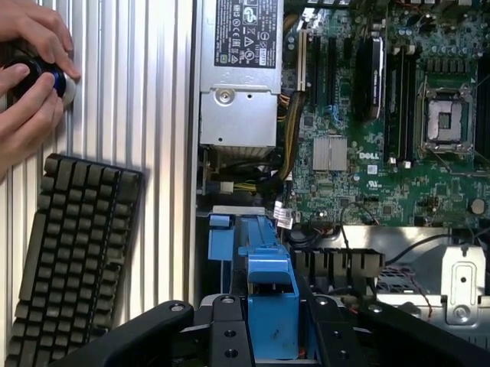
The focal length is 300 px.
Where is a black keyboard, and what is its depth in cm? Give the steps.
Position in the image: (87, 200)
Endpoints: (26, 259), (119, 278)
Size in the image = √((119 - 26)² + (278 - 259)²) = 95 px
True size ≈ 12.0 cm
Distance from the camera = focal length × true size / size in the image = 300 × 12.0 / 95 = 37.9 cm
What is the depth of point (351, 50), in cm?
39.7
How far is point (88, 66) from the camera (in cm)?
41.1
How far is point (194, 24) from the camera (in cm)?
24.3
